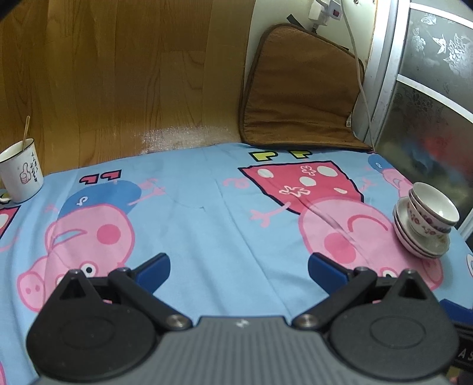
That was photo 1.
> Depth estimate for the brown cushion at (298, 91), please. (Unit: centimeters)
47.6 centimetres
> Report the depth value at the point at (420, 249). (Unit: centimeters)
21.9 centimetres
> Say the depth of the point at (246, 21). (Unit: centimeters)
33.5 centimetres
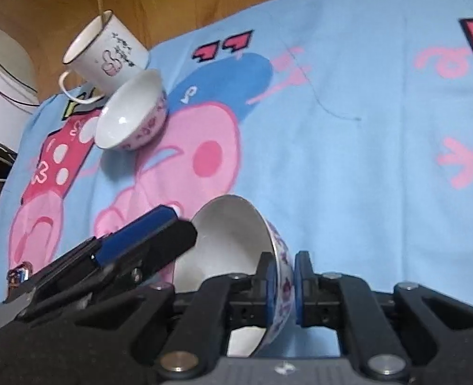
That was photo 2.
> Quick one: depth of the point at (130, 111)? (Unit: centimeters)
35.2 centimetres
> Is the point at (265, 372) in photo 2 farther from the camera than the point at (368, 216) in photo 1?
No
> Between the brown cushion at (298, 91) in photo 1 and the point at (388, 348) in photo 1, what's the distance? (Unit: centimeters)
54.6 centimetres
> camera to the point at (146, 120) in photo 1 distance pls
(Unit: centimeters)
39.9 centimetres
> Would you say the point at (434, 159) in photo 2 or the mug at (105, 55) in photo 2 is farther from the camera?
The mug at (105, 55) in photo 2
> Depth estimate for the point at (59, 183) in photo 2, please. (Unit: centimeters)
42.5 centimetres
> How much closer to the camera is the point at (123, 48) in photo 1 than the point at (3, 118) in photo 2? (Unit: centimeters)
38.8 centimetres
